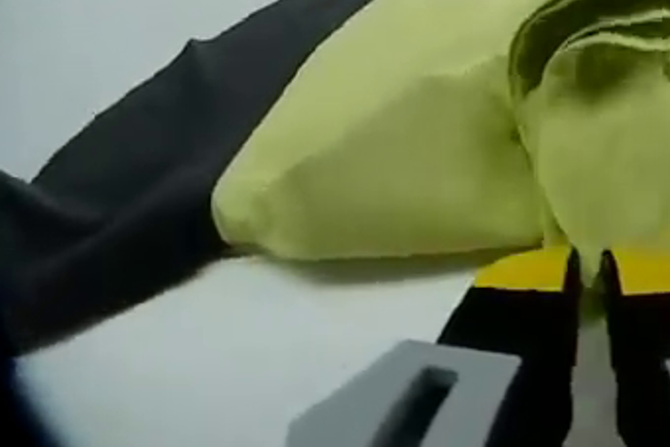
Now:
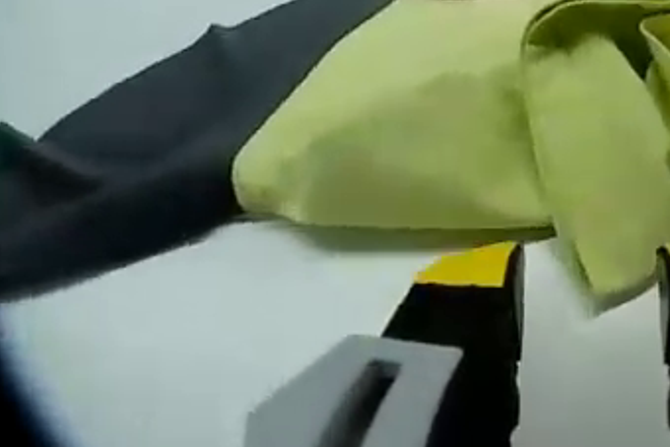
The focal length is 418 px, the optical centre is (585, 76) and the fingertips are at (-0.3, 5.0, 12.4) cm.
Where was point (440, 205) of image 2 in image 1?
[428, 227]
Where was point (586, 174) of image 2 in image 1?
[589, 181]
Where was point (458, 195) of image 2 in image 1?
[447, 214]
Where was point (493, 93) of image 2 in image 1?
[484, 92]
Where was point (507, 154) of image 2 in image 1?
[500, 163]
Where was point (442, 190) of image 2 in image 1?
[430, 209]
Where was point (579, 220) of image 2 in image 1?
[575, 232]
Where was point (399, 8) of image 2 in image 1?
[383, 3]
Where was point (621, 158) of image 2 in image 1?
[620, 159]
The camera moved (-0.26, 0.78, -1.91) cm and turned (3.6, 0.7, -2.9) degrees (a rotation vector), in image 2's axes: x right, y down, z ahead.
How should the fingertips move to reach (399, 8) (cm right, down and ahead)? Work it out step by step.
Same point in image 1: (383, 3)
Lens distortion: too large to triangulate
Estimated depth ≈ 24.3 cm
Right of the camera ≈ -11.8 cm
Down from the camera ≈ -4.3 cm
Offset = (right, down, depth) − fingertips = (-11.8, -4.3, 24.3) − (-0.3, 5.0, 12.4) = (-11.5, -9.3, 11.9) cm
If I closed now, would that point be between the fingertips? no
